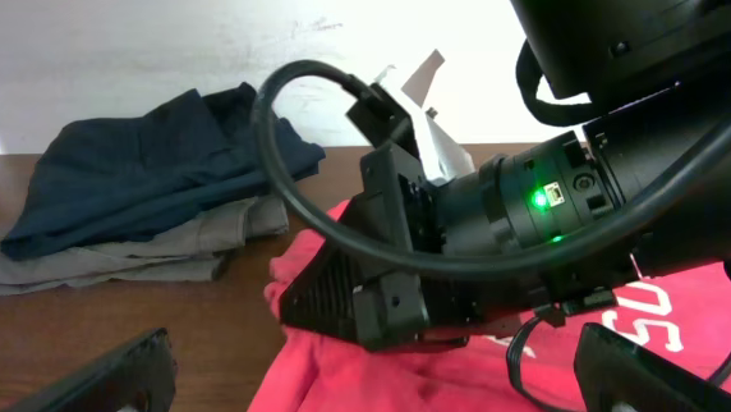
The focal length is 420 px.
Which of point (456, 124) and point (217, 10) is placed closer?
point (217, 10)

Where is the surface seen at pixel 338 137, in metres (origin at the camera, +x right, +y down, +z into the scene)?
(-0.041, -0.102, 0.622)

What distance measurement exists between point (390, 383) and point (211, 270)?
19.6cm

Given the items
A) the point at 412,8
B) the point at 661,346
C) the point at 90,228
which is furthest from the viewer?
the point at 412,8

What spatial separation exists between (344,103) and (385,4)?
14.2 centimetres

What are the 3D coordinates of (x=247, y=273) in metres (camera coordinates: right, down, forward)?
(-0.107, 0.061, 0.382)

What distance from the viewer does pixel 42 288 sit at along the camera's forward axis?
37.2 cm

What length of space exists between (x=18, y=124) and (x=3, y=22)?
144 mm

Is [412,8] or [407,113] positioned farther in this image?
[412,8]

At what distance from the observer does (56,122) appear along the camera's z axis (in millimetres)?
614

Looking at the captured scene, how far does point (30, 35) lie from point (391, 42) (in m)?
0.48

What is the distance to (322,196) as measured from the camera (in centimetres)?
49.7

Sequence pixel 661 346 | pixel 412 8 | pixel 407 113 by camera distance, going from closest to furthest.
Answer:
pixel 407 113 → pixel 661 346 → pixel 412 8

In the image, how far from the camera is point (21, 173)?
57.8 cm

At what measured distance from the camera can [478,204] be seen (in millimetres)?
143

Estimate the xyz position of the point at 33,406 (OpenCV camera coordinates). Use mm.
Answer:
(-49, 30, 63)

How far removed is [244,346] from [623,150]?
27.8 centimetres

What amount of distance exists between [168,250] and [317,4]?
358 mm

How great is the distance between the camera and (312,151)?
463 millimetres

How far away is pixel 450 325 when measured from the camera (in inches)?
4.97

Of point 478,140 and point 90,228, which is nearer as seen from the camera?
point 90,228

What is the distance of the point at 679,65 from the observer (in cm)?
10.6

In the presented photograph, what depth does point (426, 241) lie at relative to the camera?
0.14 metres
